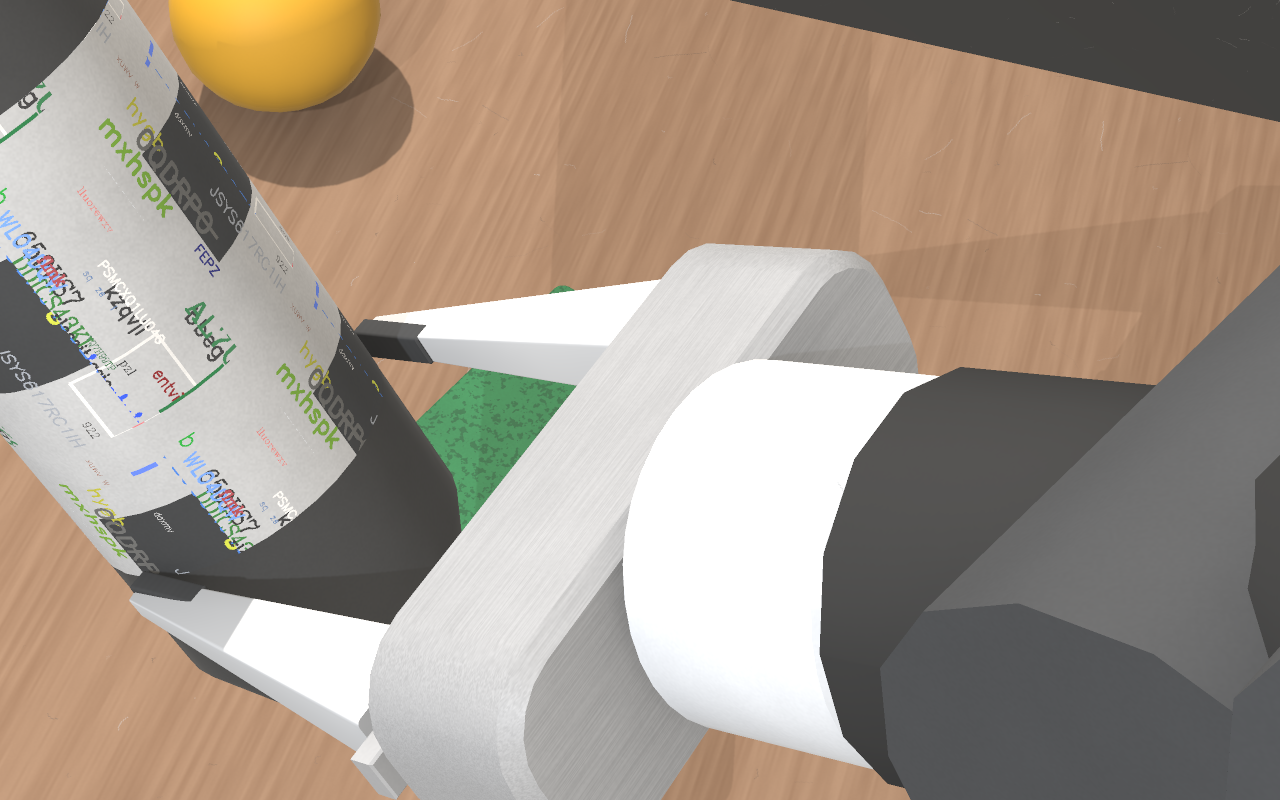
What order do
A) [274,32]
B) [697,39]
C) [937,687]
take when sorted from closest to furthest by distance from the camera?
[937,687] < [274,32] < [697,39]

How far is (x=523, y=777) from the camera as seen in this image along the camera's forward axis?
1.205 feet

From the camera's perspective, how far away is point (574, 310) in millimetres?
473

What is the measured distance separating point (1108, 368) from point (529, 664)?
461 millimetres

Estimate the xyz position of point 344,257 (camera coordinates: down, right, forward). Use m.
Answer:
(-0.053, -0.110, 0.809)

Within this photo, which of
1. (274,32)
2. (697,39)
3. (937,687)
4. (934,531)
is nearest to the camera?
(937,687)

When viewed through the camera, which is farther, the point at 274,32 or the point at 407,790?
the point at 274,32

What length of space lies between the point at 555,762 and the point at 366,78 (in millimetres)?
541

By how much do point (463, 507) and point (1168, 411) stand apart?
1.337 ft

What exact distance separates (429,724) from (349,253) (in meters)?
0.454

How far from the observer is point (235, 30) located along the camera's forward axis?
80.3 cm

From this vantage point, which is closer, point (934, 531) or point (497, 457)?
point (934, 531)

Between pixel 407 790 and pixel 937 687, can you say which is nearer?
pixel 937 687

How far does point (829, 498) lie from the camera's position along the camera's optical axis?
34.8 centimetres

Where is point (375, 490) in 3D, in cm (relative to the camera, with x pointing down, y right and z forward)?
(2.0, -5.9, 48.6)

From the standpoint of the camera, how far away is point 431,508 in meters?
0.502

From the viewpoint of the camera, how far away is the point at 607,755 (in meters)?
0.380

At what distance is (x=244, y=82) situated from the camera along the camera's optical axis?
32.10 inches

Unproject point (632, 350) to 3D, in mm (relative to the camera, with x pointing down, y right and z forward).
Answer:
(-9, -1, 419)

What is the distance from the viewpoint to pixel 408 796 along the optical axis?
2.205ft

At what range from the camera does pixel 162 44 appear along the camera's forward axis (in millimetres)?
879

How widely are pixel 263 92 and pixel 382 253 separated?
0.251 feet

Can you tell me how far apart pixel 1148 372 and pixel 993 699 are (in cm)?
50.4
